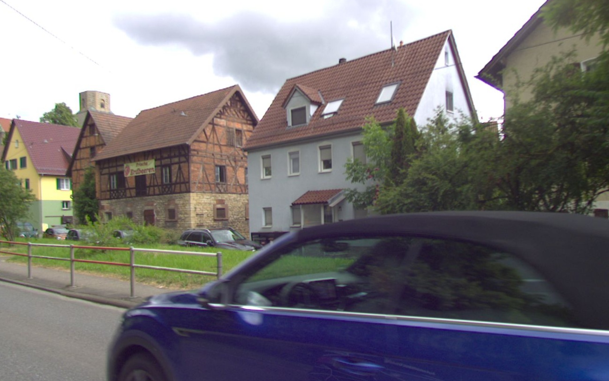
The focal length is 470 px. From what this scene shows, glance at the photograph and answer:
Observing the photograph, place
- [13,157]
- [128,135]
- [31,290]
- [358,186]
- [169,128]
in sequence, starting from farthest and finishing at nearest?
1. [13,157]
2. [128,135]
3. [169,128]
4. [358,186]
5. [31,290]

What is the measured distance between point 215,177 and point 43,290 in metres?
24.0

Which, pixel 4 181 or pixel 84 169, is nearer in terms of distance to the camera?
pixel 4 181

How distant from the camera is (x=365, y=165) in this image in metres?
20.1

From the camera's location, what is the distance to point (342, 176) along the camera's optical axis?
23.0 meters

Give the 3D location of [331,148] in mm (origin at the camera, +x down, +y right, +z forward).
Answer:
(-2017, 1341, 23506)

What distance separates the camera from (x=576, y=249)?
6.15 feet

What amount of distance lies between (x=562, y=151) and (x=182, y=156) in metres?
28.7

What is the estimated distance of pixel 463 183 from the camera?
8.47 meters

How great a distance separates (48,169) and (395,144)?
52411 millimetres

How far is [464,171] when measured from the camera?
28.1 ft

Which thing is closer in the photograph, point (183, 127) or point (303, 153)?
point (303, 153)

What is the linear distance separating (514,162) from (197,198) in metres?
27.6

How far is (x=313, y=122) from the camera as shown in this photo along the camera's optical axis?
24952mm

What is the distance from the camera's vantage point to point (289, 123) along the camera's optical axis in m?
26.3

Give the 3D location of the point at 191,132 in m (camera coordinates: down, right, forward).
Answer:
(-3.95, -7.94, 32.87)

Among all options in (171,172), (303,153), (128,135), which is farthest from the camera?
(128,135)

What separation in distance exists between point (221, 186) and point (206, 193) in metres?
1.51

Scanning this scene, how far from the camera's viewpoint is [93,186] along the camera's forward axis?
130 feet

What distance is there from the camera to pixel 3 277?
1284cm

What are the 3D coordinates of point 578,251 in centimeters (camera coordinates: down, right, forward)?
(22, 101, 173)

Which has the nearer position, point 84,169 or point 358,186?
point 358,186

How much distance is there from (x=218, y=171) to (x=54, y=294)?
24.8 m
